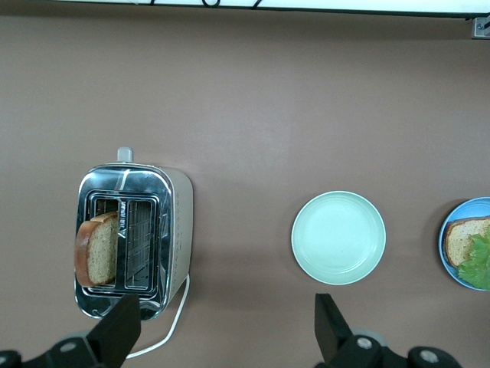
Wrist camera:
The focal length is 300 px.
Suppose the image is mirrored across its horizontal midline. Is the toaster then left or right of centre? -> Left
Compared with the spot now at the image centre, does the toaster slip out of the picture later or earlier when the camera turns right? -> Earlier
